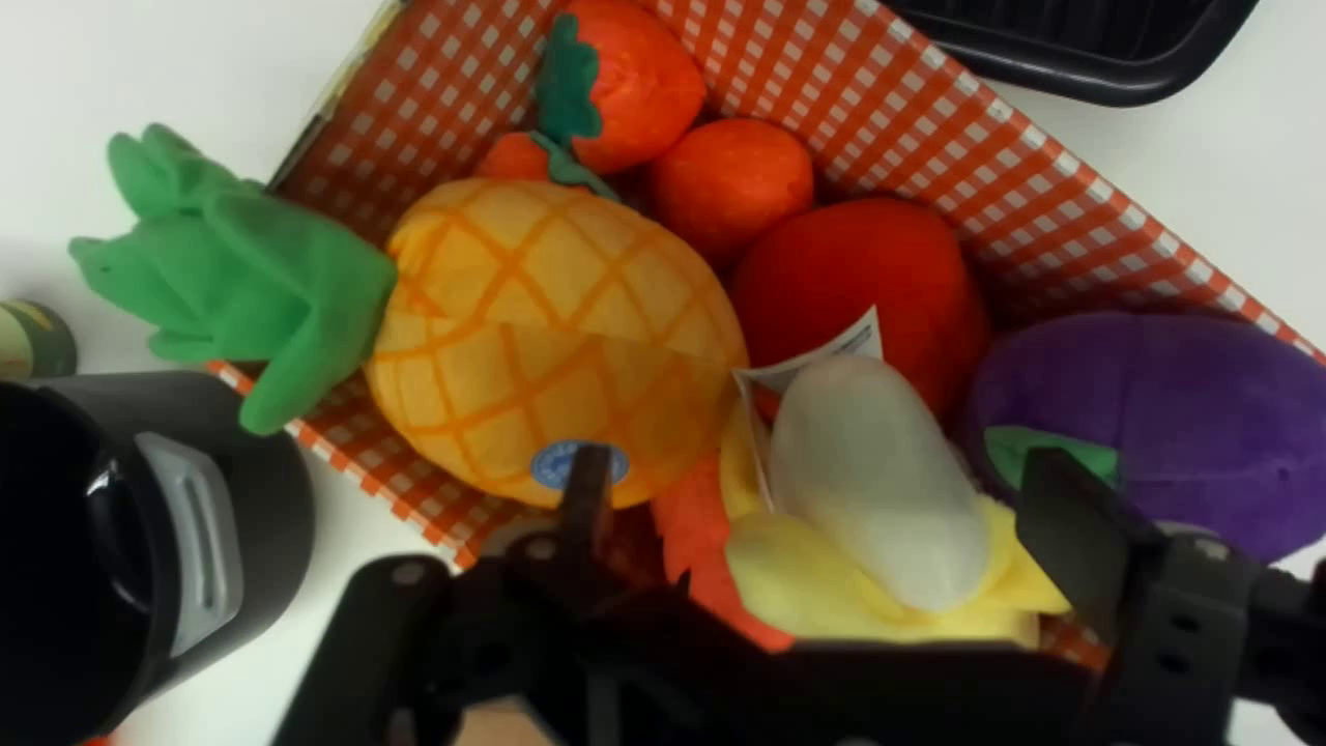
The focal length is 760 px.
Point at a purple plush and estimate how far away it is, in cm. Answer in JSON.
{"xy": [1149, 413], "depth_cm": 17.4}
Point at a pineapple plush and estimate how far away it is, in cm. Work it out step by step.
Pixel: (559, 332)
Opposite edges: (127, 234), (734, 393)
Size in pixels = √((734 − 127)² + (393 − 234)²) = 627 px
Actual size ≈ 14.4 cm
Distance = focal length × actual size / size in pixels = 760 × 14.4 / 627 = 17.5 cm
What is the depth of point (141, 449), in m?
0.219
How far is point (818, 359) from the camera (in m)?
0.184
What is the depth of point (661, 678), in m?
0.083
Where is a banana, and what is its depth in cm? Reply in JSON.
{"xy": [871, 488], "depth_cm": 16.4}
